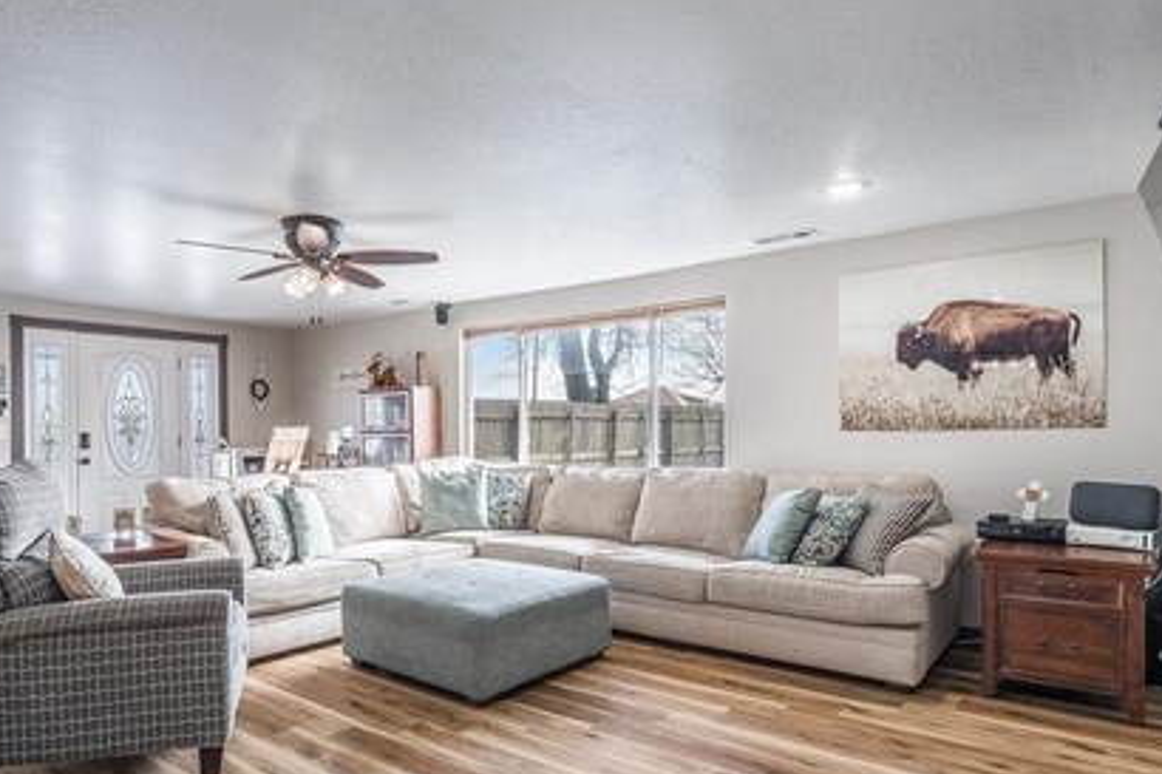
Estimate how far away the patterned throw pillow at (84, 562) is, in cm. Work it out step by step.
Opposite edges: (52, 532), (124, 596)
Real size ≈ 31.7 cm
Apparent size = √((124 − 52)² + (596 − 532)²) = 96 px
Focal length ≈ 780 px
Distance = focal length × real size / apparent size = 780 × 31.7 / 96 = 257.6 cm
